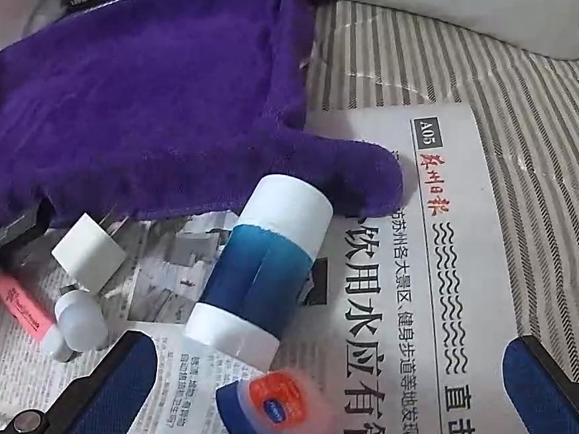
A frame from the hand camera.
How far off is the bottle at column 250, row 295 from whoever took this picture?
5.5 inches
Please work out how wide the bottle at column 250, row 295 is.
1.3 inches
